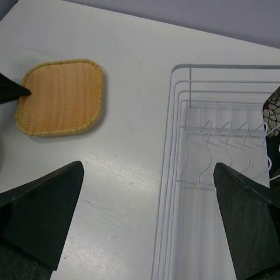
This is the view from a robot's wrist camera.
the spot at x=97, y=64 distance to camera: 56 cm.
distance from camera to the spot at x=249, y=15: 47 cm.
greater camera distance (the spot at x=202, y=17, the spot at x=224, y=169): The spot at x=202, y=17.
camera-to-spot at x=273, y=21 distance: 46 cm.
farther item, the spot at x=0, y=66 vs the spot at x=27, y=91: The spot at x=0, y=66.
the spot at x=249, y=15 to the spot at x=27, y=91 dist: 53 cm.
